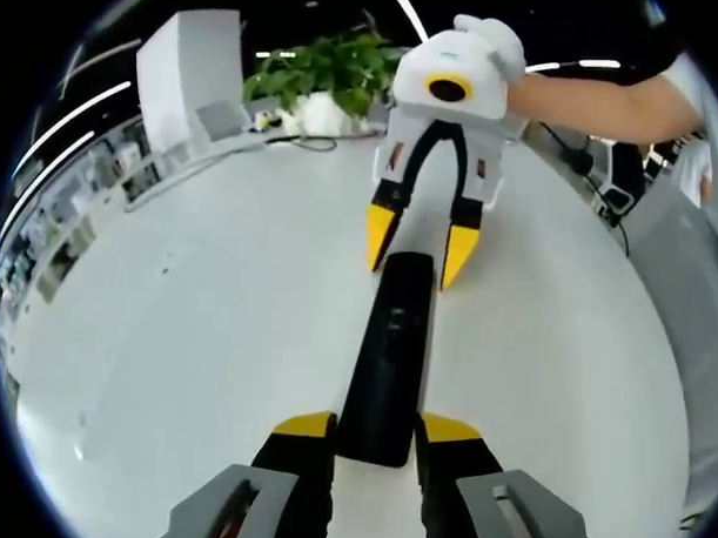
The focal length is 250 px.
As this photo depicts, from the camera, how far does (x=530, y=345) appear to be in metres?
0.141

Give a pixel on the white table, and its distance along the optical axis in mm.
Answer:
[201,328], 174 mm

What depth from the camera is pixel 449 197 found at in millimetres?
307

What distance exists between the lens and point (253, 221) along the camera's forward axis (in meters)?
0.291

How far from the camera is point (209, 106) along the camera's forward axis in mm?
1435

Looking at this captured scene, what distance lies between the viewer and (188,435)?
10.9 centimetres

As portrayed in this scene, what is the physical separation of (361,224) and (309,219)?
63 mm

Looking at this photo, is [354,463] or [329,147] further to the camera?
[329,147]

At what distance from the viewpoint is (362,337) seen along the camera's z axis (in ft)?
0.527

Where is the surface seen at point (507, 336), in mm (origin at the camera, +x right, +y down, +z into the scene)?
(104, 47, 150)

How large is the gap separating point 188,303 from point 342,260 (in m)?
0.154

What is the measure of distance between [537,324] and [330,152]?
1.619 feet

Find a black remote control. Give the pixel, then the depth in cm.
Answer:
[391,357], 13.2 cm

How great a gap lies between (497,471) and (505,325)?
0.426 feet

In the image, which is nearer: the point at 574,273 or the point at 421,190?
the point at 574,273

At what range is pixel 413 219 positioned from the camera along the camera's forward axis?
26.6cm

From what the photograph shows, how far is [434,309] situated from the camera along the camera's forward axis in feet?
0.569

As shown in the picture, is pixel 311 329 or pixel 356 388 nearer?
pixel 356 388

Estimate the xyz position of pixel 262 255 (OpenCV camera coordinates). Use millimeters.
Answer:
(-96, -15, 237)
